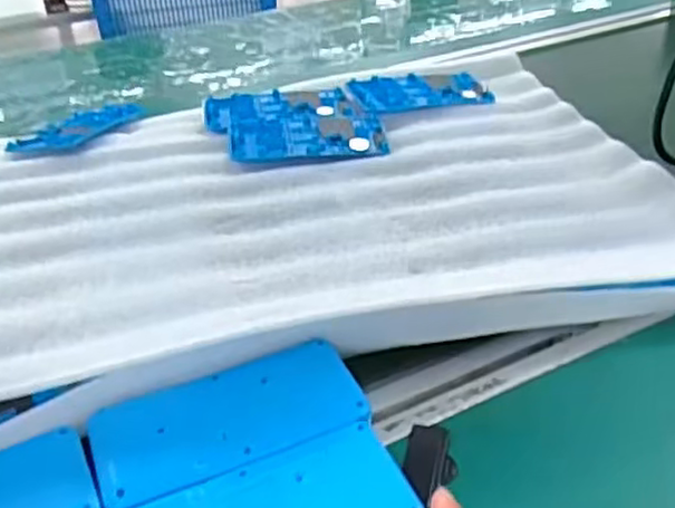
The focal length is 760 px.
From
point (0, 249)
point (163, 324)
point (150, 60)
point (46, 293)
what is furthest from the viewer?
point (150, 60)

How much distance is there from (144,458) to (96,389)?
0.159ft

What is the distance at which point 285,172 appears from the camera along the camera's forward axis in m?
0.619

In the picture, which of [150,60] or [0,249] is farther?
[150,60]

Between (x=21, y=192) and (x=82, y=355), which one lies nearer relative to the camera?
(x=82, y=355)

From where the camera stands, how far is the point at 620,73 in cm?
103.7

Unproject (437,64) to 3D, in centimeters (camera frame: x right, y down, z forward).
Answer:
(10.5, -19.8, 79.6)

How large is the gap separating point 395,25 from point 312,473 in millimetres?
741

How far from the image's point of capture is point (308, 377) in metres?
0.420

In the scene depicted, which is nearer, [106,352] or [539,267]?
[106,352]

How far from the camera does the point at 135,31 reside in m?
2.655

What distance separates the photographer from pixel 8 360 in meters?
0.427

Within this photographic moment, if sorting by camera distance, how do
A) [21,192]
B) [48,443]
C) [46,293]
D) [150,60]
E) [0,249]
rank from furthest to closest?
1. [150,60]
2. [21,192]
3. [0,249]
4. [46,293]
5. [48,443]

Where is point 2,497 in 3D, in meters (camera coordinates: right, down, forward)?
(-0.158, 0.115, 0.371)

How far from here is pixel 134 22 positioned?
2631 millimetres

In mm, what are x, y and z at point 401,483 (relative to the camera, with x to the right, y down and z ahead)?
(30, 109, 359)

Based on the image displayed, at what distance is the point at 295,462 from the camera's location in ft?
1.228

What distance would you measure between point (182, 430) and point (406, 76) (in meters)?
0.471

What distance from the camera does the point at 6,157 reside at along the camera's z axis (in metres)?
0.671

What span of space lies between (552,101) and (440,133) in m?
0.129

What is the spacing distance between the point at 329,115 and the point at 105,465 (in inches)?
15.78

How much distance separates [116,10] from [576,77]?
1.939 metres

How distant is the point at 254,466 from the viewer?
37.4cm
